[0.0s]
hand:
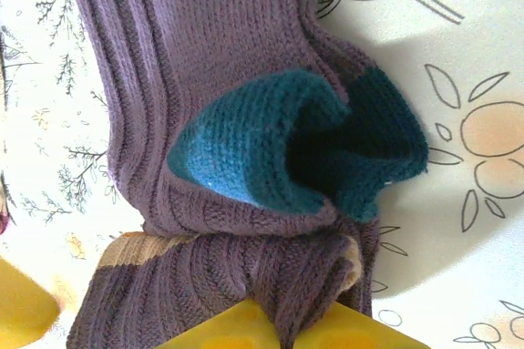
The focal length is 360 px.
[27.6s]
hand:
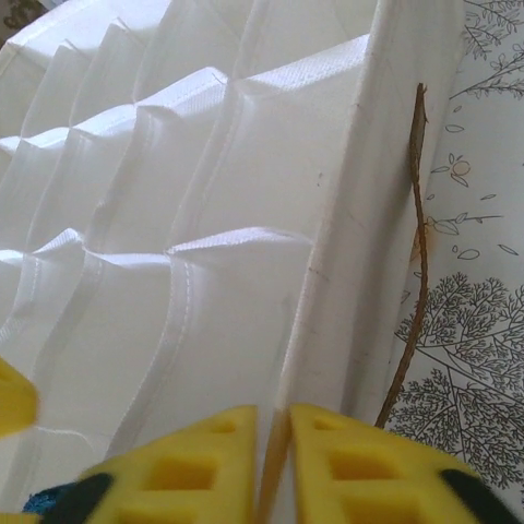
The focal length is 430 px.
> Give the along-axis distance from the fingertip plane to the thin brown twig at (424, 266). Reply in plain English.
104 millimeters ahead.
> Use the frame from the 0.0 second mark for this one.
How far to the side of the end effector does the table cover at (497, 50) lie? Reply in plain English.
Should be 38 millimeters right.
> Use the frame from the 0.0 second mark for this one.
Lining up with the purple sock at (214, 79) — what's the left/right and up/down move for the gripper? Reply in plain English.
Translate 18 millimeters left and 56 millimeters up.
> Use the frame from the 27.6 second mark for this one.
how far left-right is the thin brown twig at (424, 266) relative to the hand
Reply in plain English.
70 millimeters right, roughly.
